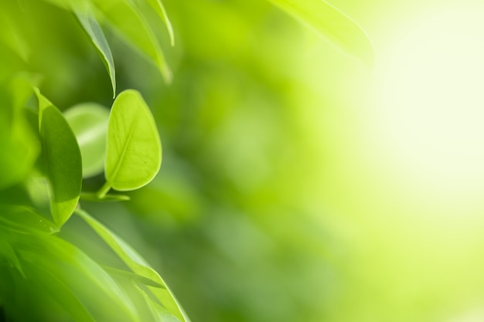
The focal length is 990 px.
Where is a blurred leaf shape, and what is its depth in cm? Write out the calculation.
Position in the image: (59, 160)
Edges: (35, 87), (68, 218)
Span in pixels = √((68 − 35)² + (218 − 87)²) = 135 px
True span ≈ 5.5 cm
Depth = focal length × true span ÷ span in pixels = 990 × 5.5 ÷ 135 = 40.3 cm
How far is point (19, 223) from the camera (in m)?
0.391
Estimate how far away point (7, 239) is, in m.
0.392
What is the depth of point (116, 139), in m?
0.418
